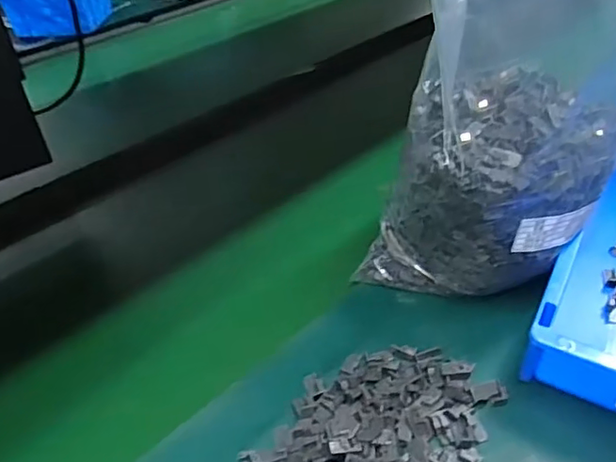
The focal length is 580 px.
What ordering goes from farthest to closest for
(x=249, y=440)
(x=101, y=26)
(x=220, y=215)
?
1. (x=101, y=26)
2. (x=220, y=215)
3. (x=249, y=440)

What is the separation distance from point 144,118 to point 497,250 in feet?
4.472

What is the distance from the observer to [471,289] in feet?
1.503

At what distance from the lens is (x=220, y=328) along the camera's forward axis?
49.4 centimetres

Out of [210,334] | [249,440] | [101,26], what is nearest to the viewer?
[249,440]

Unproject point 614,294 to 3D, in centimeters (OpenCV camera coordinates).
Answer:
(25.6, 5.4, 44.8)

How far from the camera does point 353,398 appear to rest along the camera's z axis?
0.402 meters

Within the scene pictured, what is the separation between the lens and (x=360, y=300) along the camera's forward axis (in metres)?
0.497

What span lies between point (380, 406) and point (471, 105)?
9.07 inches

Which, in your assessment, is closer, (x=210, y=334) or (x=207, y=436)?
(x=207, y=436)

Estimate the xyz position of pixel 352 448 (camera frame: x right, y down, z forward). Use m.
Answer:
(0.029, 0.138, 0.362)

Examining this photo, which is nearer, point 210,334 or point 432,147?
point 432,147

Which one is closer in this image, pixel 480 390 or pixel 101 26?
pixel 480 390

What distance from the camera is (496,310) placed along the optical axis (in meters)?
0.452

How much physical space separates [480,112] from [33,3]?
76.2 cm

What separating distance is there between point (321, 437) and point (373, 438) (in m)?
0.035

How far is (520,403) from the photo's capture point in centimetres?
40.1

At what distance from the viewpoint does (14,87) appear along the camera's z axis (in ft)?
1.901

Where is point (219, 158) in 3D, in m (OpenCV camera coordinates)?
(-0.101, -0.086, 0.721)

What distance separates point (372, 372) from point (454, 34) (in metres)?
0.240

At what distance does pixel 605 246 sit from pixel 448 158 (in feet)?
0.734

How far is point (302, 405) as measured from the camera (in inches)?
15.81

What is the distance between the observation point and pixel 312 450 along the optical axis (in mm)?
362
